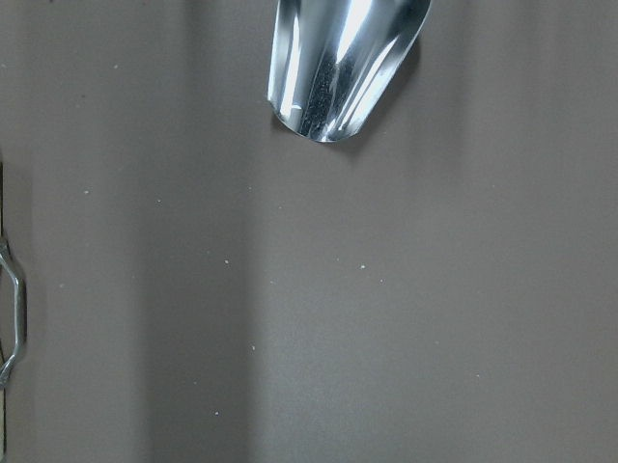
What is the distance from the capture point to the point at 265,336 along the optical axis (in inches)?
13.51

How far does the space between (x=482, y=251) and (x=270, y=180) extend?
16.7 centimetres

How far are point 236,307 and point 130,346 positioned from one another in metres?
0.09

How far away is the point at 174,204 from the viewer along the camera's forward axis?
13.29 inches

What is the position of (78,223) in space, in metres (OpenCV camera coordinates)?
(-0.177, -0.005, 0.341)

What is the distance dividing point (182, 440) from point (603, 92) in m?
0.41

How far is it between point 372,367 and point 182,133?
0.749 ft

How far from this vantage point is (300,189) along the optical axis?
0.33m

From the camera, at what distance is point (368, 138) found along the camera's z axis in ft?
1.08

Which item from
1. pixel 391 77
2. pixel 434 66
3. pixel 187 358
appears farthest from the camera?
pixel 187 358

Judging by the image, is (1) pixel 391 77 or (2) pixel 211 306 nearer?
(1) pixel 391 77

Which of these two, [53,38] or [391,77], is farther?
[53,38]

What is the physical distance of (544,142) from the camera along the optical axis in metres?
0.33

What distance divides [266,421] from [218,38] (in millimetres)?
293

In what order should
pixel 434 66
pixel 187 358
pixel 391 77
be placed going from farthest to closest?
1. pixel 187 358
2. pixel 434 66
3. pixel 391 77

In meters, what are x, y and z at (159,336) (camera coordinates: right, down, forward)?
(-0.116, 0.082, 0.345)

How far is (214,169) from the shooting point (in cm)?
33.5

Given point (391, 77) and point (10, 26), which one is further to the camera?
point (10, 26)

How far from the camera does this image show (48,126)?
33.6 cm

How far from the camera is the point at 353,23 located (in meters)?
0.30

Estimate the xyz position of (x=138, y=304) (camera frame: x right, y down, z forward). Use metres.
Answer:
(-0.132, 0.057, 0.344)

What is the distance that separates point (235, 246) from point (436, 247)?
15.2cm

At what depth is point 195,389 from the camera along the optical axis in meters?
0.35
